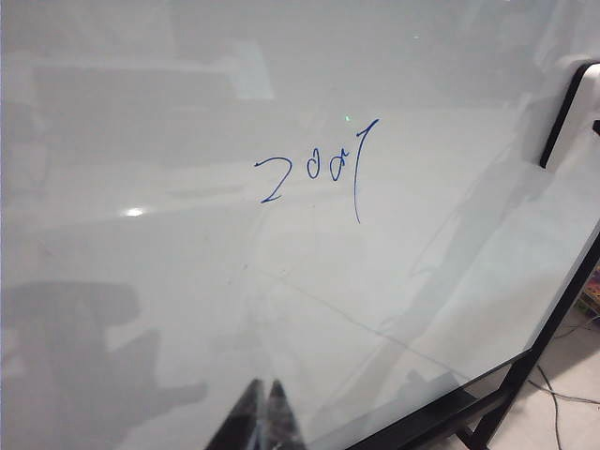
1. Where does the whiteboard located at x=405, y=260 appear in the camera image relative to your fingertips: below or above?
Above.
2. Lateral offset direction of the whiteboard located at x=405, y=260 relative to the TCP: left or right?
Right.
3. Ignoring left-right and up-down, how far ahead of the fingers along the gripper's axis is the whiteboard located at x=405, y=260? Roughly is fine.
0.27 m.
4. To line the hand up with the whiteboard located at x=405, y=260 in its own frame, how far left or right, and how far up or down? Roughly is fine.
0.10 m right, then 0.14 m down.
